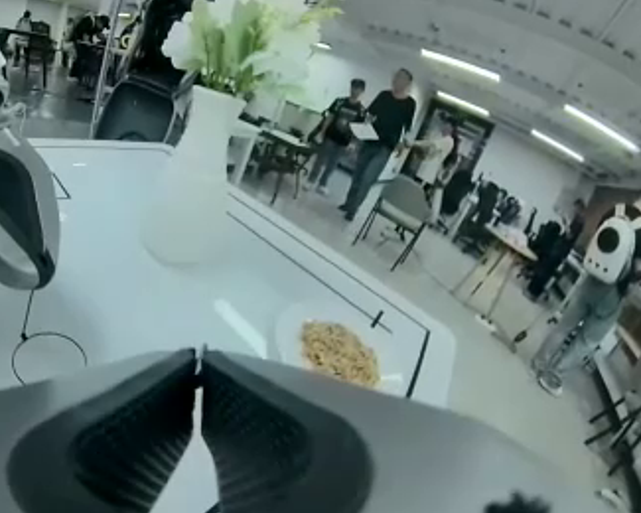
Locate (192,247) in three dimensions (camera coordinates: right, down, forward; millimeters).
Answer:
(-146, -7, 322)

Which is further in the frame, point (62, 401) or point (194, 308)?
point (194, 308)

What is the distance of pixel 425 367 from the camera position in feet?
1.336

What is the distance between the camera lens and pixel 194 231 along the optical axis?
0.311 metres

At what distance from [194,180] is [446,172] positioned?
3641mm

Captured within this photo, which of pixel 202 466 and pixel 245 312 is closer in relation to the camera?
pixel 202 466

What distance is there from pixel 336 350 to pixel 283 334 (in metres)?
0.058

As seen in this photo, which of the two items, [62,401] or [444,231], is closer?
[62,401]

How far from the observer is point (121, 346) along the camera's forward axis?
0.209m

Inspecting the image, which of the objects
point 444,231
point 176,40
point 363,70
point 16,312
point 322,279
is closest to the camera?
point 16,312

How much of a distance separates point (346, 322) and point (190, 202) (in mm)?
237

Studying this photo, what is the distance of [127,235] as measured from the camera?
0.319 m

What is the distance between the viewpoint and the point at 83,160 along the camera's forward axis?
40.6 cm

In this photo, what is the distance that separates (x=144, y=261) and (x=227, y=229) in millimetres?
174

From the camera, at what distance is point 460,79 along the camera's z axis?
189.46 inches

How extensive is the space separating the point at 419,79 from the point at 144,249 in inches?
233.38

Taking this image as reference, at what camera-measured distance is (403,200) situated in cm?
269.9

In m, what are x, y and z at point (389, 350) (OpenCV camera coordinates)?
(0.087, 0.114, 0.383)

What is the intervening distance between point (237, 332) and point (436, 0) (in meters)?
4.068

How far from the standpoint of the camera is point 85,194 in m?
0.335

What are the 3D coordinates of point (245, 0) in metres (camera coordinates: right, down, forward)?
(-0.046, -0.213, 0.189)

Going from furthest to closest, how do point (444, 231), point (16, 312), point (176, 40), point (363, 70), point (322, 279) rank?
point (444, 231), point (363, 70), point (322, 279), point (176, 40), point (16, 312)

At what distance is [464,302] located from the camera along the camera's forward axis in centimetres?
314.0
